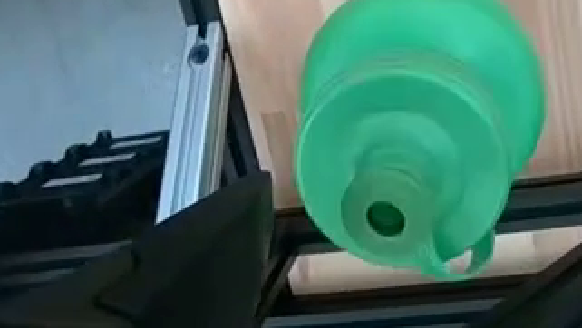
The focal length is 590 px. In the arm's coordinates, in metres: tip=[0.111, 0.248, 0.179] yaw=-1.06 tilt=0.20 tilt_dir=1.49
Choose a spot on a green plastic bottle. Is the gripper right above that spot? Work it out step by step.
Green plastic bottle: pixel (421, 120)
Going straight down, the gripper lands at: (436, 197)
Error right in the image ≈ -0.004 m
Error up in the image ≈ 0.011 m
Image right, in the arm's axes = (cos(yaw), sin(yaw)) = (cos(-1.06), sin(-1.06)) = (0.489, -0.872)
Image up, in the arm's axes = (-sin(yaw), cos(yaw)) = (0.872, 0.489)
Move = error right * image right + error up * image up = -0.004 * (0.489, -0.872) + 0.011 * (0.872, 0.489) = (0.008, 0.009) m
Target = tip + move = (0.111, 0.248) + (0.008, 0.009) = (0.119, 0.257) m
Distance to move = sqrt(0.008^2 + 0.009^2) = 0.012 m
Lined up (within 0.02 m)? 0.012 < 0.02, so yes
